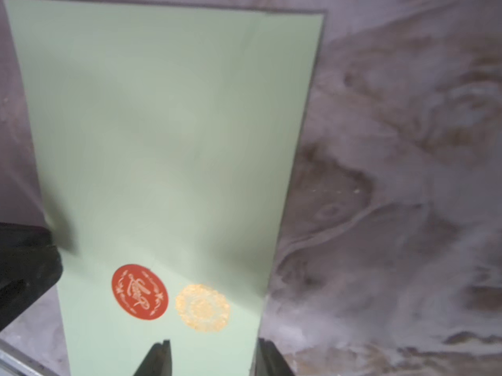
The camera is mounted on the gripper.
- Sorting detections by x ascending, would the light green envelope come after or before an object sitting exactly at the image centre?
= before
- Sliding the red seal at 138,288 straight sideways out of the frame, which way is the longer trip, right or left?
= right
- Which way should the camera pan to bring the light green envelope to the middle of the frame: left or right?
= left
